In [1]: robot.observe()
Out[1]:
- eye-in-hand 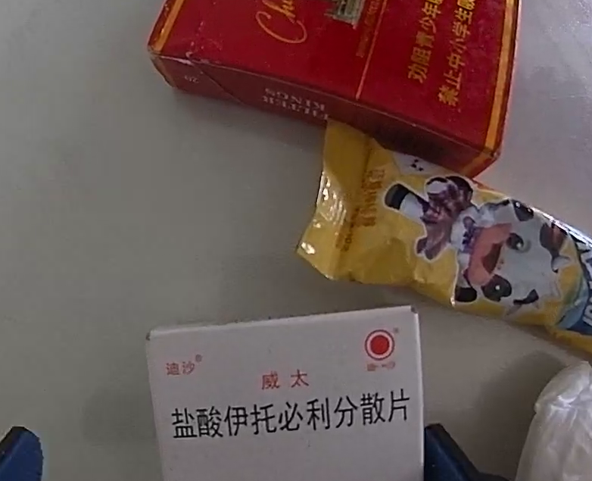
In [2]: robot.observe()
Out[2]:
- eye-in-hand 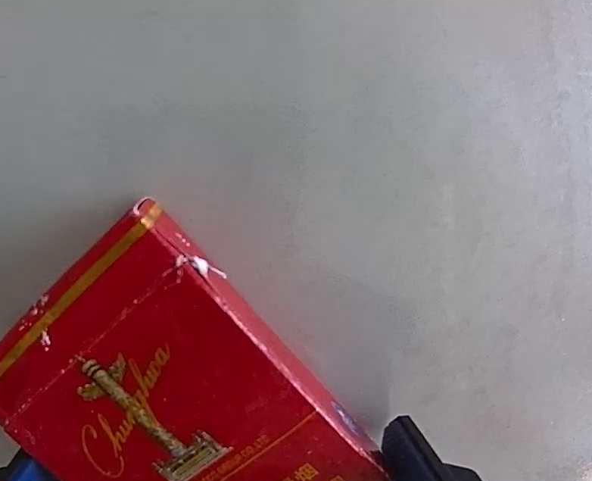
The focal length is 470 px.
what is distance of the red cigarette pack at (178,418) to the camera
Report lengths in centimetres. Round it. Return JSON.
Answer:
{"estimate_cm": 10}
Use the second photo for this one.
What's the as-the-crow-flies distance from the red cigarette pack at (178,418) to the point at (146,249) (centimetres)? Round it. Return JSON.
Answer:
{"estimate_cm": 4}
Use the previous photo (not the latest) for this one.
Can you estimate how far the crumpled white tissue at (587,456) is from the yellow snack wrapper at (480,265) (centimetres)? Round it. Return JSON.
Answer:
{"estimate_cm": 5}
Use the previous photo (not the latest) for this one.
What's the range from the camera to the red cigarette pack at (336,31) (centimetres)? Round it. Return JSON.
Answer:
{"estimate_cm": 10}
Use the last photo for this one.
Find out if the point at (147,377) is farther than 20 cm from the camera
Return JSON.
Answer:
{"estimate": false}
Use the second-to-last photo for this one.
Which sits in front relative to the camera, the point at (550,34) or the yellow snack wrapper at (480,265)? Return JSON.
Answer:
{"estimate": "yellow snack wrapper at (480,265)"}
